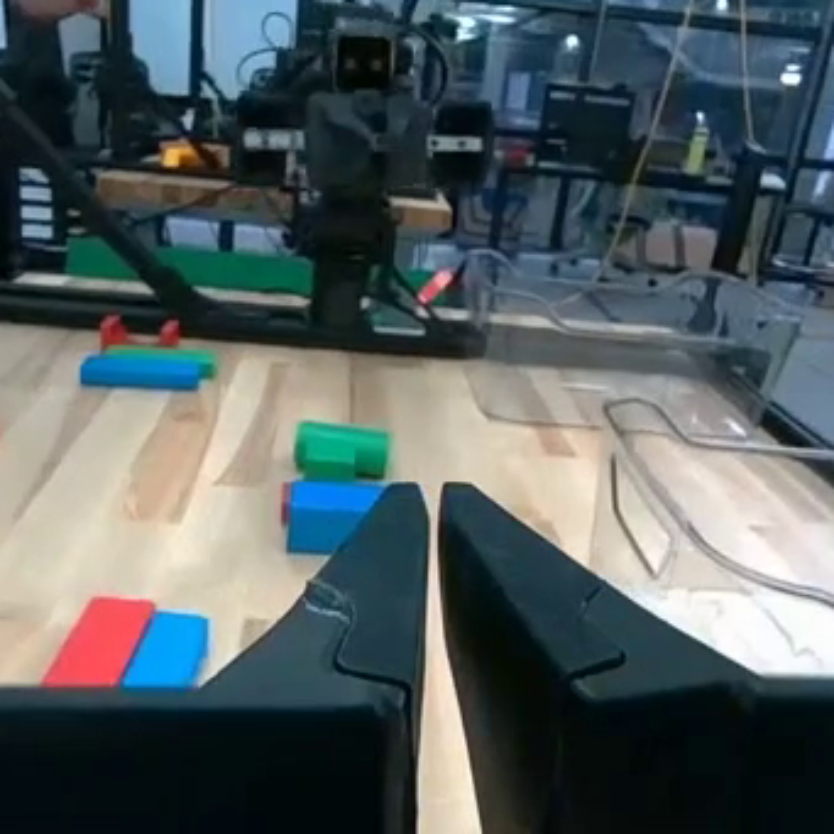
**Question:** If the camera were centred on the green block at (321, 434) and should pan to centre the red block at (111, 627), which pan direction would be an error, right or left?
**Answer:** right

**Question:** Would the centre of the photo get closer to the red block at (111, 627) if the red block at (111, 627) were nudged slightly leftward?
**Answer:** no

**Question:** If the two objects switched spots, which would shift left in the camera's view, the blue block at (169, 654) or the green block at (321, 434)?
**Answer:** the green block

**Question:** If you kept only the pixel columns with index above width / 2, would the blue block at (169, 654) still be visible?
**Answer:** no

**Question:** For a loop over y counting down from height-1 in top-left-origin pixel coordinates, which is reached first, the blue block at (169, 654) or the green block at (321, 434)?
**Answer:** the blue block

